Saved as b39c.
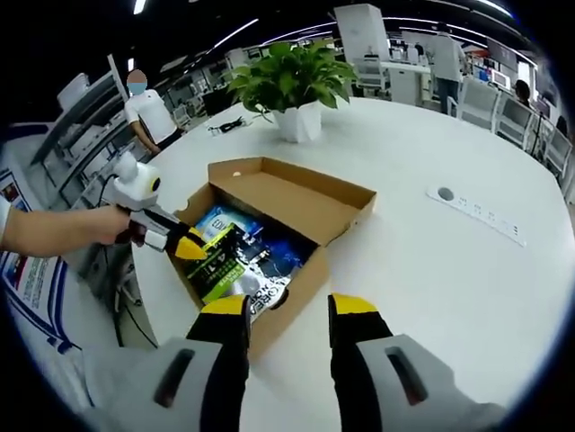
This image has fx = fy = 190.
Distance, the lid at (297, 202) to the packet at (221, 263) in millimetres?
160 mm

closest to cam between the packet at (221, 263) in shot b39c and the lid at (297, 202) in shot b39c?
the packet

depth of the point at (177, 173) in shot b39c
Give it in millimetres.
727 mm

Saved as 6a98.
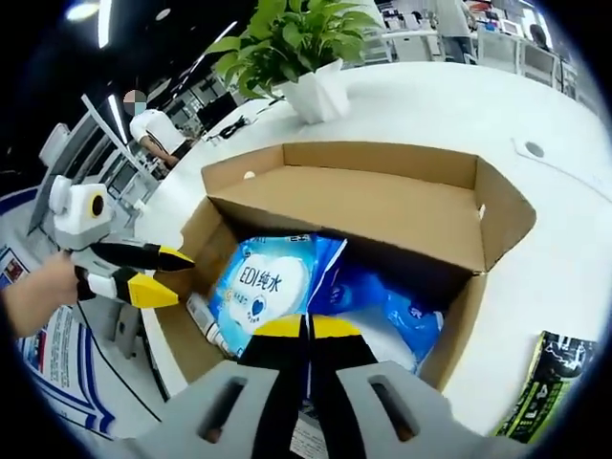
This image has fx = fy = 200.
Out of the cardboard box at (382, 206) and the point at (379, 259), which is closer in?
the point at (379, 259)

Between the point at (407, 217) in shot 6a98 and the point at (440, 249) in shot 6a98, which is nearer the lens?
the point at (440, 249) in shot 6a98

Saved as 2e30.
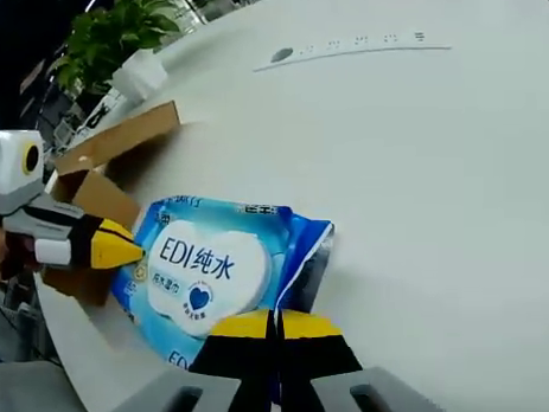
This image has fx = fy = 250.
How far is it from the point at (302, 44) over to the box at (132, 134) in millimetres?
290 mm

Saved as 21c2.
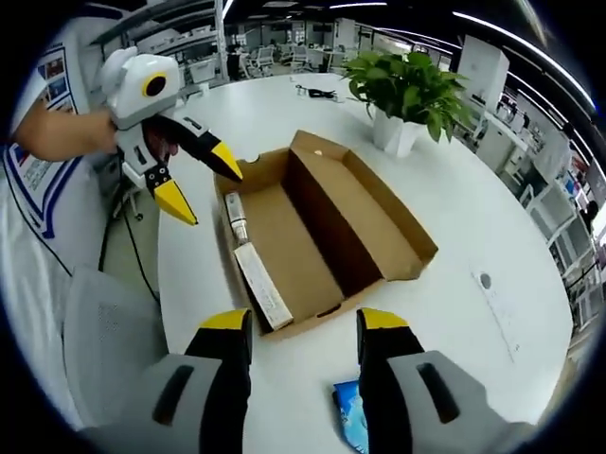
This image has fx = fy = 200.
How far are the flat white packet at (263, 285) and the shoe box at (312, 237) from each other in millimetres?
142 mm

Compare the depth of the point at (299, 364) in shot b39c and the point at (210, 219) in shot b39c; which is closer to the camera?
the point at (299, 364) in shot b39c

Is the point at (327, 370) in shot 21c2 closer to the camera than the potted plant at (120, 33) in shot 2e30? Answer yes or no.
yes

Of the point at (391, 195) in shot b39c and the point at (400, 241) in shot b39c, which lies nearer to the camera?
the point at (400, 241) in shot b39c

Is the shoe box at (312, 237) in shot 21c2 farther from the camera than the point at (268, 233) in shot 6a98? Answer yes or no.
yes

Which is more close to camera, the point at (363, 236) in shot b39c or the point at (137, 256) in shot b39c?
the point at (363, 236) in shot b39c

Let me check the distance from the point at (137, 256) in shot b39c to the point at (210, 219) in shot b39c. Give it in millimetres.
317 mm

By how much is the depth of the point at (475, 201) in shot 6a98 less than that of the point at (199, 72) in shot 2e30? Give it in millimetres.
341 mm

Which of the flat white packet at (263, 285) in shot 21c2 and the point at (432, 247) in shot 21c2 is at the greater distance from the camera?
the point at (432, 247) in shot 21c2

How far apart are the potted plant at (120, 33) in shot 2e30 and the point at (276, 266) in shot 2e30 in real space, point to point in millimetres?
658 mm

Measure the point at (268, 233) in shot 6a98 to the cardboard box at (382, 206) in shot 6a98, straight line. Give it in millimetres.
115 mm

